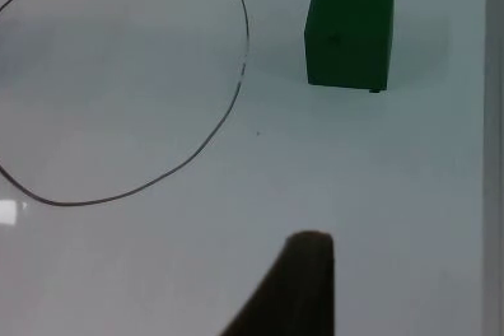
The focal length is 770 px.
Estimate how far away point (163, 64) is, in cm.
50.2
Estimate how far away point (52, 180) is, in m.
0.444
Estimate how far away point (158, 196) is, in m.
0.436
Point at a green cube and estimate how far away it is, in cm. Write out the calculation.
Position in the image: (350, 17)
Edge pixels: (306, 29), (391, 37)
Span in the image = √((391 - 306)² + (37 - 29)²) = 85 px
Actual span ≈ 5.0 cm
Depth = focal length · actual span / span in the image = 770 · 5.0 / 85 = 45.3 cm
